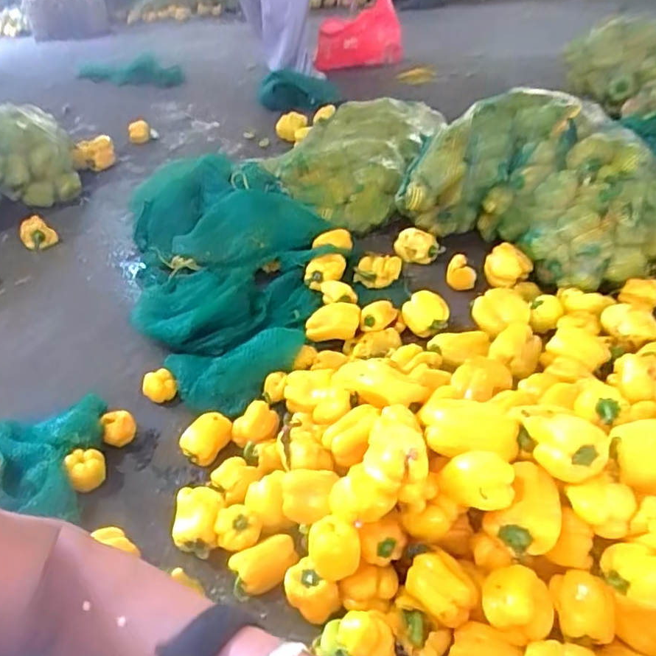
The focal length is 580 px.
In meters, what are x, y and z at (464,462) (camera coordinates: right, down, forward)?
(0.170, 0.169, 0.733)

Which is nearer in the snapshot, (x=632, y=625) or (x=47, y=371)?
(x=632, y=625)

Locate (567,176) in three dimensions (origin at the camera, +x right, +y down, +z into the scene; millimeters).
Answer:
(500, -315, 1294)

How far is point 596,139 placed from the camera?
4.541ft

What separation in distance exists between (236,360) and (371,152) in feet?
3.141

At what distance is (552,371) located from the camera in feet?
3.573

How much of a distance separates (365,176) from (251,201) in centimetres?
34.2

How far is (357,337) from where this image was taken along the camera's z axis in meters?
1.217

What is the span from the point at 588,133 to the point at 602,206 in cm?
22.5

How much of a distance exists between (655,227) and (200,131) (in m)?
1.695

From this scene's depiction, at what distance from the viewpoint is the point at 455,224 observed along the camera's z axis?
153.1 cm

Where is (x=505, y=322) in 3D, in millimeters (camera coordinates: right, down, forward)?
(356, -9, 1214)

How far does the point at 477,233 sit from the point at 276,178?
53.5 centimetres

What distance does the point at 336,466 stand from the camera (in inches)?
33.89

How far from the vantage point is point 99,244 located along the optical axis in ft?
5.378

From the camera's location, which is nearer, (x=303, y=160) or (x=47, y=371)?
(x=47, y=371)

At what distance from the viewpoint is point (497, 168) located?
142.6 cm

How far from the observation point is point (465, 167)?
1428mm

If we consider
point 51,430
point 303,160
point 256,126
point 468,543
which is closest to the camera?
point 468,543

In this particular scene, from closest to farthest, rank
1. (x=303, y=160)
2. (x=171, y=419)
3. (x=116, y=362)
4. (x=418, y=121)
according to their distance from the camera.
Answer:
1. (x=171, y=419)
2. (x=116, y=362)
3. (x=303, y=160)
4. (x=418, y=121)

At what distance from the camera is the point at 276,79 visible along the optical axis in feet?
8.087

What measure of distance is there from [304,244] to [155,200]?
54.7cm
